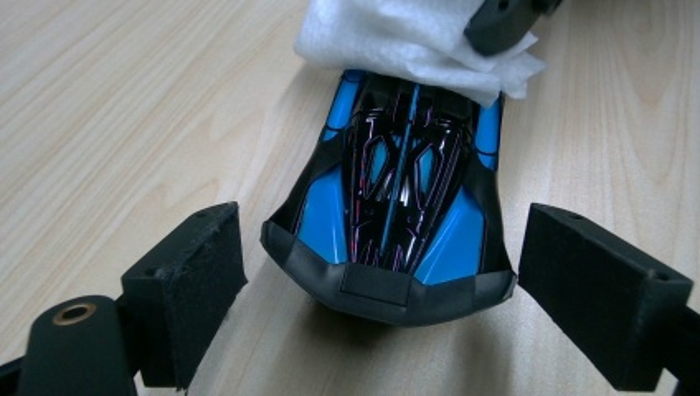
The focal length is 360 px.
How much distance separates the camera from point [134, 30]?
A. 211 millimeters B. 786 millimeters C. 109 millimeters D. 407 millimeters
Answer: A.
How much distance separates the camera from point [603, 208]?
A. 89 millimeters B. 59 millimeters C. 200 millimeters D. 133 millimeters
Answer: D.
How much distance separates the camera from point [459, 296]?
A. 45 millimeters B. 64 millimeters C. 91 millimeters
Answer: C.
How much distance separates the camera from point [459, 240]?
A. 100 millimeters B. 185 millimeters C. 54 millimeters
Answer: A.
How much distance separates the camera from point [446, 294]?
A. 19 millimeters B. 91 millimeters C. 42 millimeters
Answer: B.
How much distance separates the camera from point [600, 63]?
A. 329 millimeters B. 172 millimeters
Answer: B.
